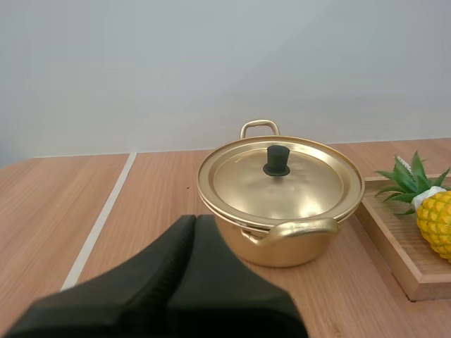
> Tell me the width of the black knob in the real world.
Roughly 21 mm.
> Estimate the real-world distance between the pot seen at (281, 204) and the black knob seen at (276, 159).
The distance is about 49 mm.
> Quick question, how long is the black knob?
It measures roughly 32 mm.
